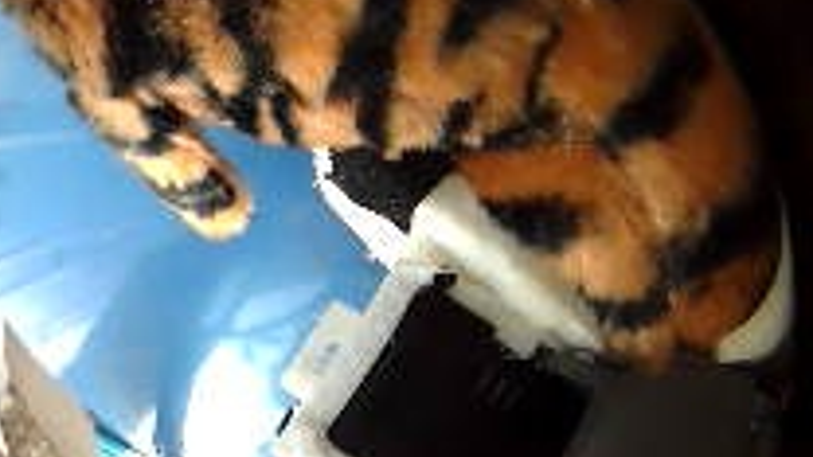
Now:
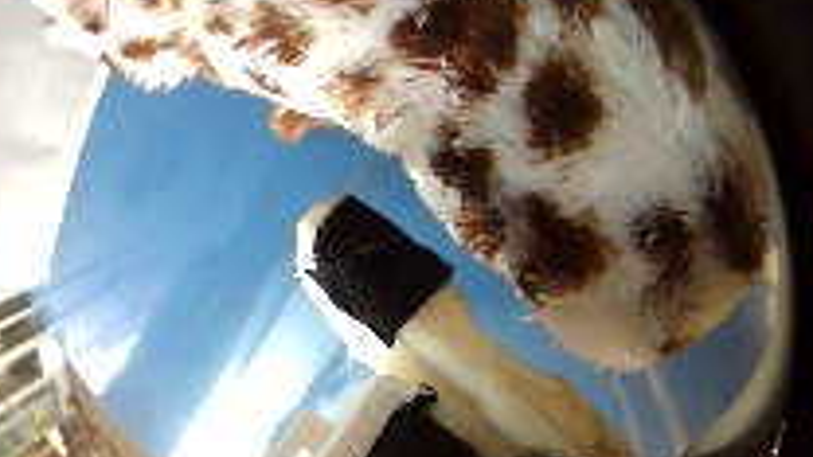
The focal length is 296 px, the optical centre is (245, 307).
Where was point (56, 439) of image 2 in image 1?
out of view
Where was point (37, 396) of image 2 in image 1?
out of view
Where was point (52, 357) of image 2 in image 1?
out of view
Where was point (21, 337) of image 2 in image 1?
out of view
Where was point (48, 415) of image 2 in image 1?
out of view
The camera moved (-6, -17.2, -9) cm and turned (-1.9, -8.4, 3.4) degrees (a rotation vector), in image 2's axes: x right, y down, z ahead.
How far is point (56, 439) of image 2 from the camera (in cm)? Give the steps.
In image 1: out of view, so can't triangulate
Estimated depth ≈ 458.1 cm
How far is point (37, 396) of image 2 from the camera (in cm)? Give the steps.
In image 1: out of view, so can't triangulate
Estimated depth ≈ 300.5 cm
